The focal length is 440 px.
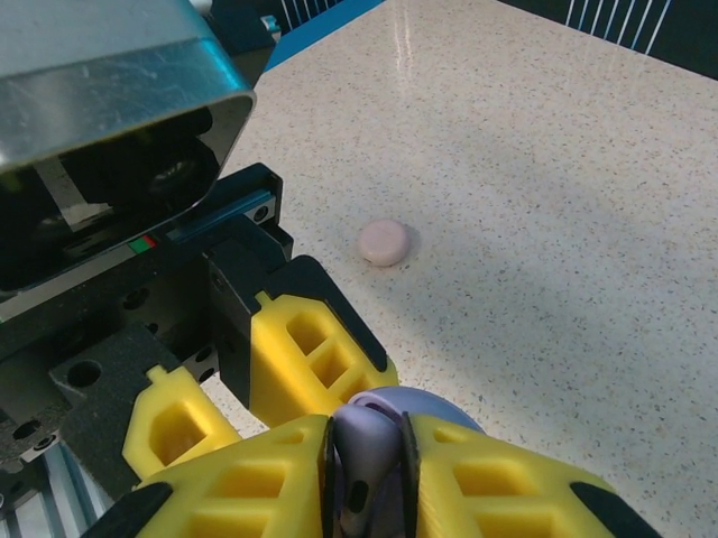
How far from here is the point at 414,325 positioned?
381 millimetres

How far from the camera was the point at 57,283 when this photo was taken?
98 mm

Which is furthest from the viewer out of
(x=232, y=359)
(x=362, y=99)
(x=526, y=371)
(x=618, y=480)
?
(x=362, y=99)

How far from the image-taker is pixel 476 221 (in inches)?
16.91

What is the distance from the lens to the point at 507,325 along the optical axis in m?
0.366

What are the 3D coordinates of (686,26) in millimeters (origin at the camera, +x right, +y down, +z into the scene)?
(354, -270, 475)

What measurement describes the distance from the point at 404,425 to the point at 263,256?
0.199 feet

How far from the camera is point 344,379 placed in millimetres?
113

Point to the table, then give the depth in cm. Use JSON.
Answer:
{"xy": [539, 224], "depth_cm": 41.5}

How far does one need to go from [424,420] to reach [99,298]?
0.077 metres

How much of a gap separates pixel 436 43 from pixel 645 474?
55.6cm

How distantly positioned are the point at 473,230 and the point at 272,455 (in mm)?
381

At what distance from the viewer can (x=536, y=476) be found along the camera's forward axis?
6.3cm

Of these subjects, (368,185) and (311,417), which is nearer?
(311,417)

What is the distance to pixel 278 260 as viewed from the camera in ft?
0.397

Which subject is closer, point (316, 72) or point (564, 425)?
point (564, 425)

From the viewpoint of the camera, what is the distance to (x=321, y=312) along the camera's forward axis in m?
0.118

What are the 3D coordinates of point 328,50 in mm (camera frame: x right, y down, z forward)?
(-47, -325, 637)
